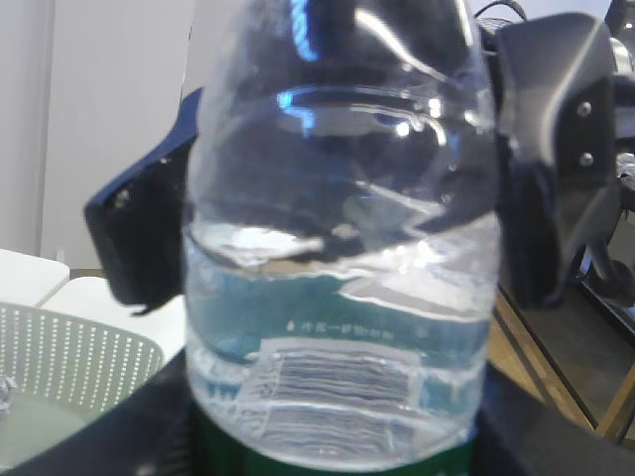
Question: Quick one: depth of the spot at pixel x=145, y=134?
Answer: About 1617 mm.

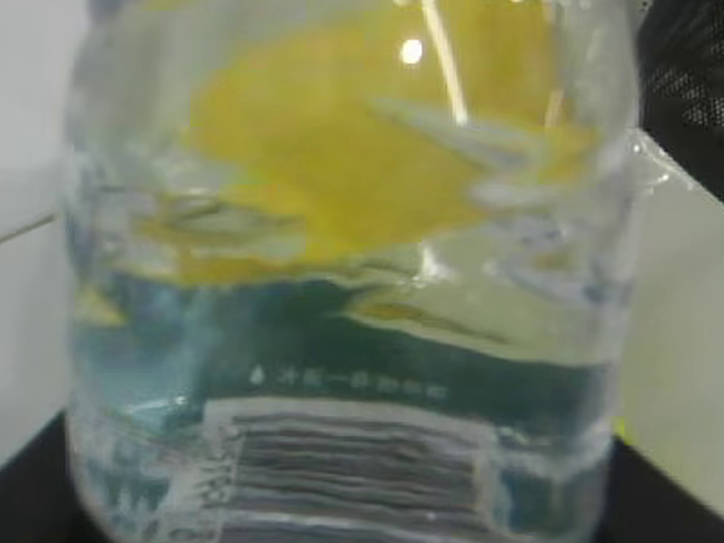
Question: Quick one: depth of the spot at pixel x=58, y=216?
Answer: About 306 mm.

